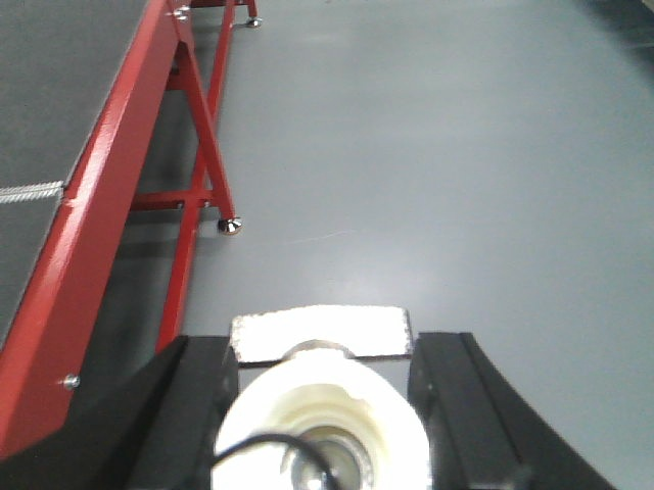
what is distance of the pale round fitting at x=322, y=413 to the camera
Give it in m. 0.09 m
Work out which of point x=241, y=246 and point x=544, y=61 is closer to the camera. point x=241, y=246
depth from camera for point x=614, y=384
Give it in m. 1.19 m
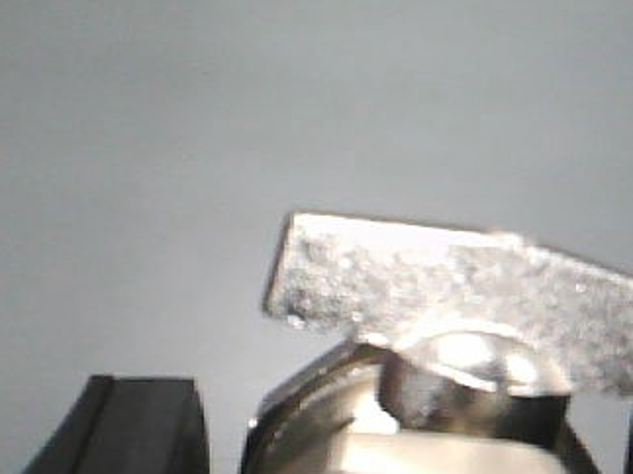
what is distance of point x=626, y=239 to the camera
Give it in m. 1.38 m
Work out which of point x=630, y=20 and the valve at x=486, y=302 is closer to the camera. the valve at x=486, y=302
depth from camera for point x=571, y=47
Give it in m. 1.71 m
